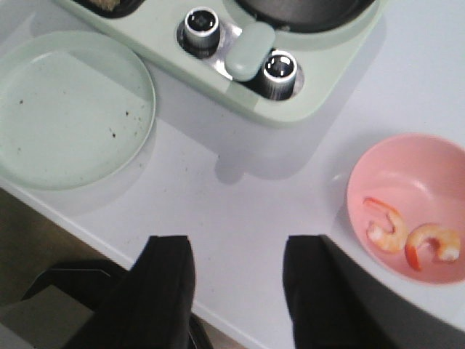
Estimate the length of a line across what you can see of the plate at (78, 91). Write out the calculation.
Physical span ≈ 16.9 cm
Opposite edges: (77, 31), (77, 186)
Span in the image = 186 − 31 = 155 px
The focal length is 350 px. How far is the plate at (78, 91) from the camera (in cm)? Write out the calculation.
Depth = focal length × physical span / span in the image = 350 × 16.9 / 155 = 38.2 cm
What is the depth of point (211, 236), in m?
0.35
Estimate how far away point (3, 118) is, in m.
0.37
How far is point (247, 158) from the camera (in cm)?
37.0
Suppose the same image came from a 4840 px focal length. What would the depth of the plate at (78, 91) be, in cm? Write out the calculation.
Depth = focal length × physical span / span in the image = 4840 × 16.9 / 155 = 527.7 cm
